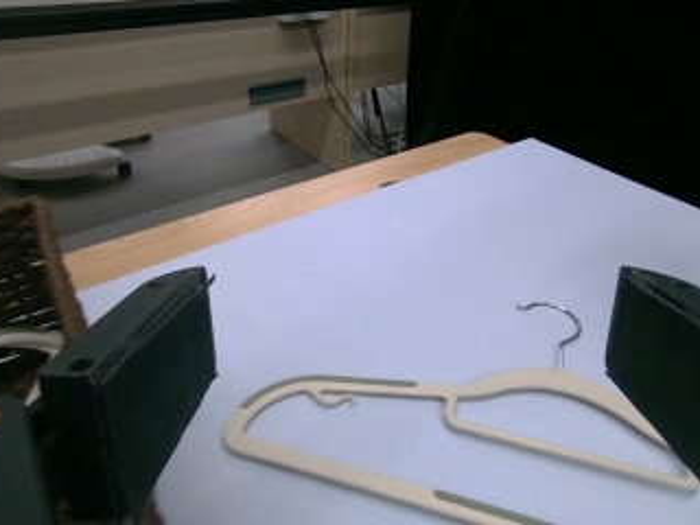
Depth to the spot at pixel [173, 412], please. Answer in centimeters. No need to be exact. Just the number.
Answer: 8
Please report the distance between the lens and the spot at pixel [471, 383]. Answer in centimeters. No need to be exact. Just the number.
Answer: 33
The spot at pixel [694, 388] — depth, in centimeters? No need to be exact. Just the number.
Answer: 7
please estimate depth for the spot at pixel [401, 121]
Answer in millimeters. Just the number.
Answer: 2051
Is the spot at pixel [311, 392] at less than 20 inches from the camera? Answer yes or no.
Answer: yes
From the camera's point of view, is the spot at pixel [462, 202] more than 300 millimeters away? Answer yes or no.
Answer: yes
